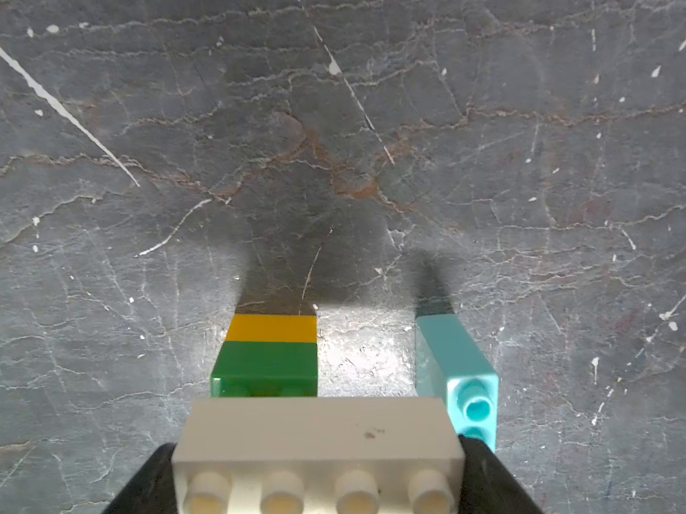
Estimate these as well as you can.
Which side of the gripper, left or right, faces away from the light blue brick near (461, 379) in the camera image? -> left
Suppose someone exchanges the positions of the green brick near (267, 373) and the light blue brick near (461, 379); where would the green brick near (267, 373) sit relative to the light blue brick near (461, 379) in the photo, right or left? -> right
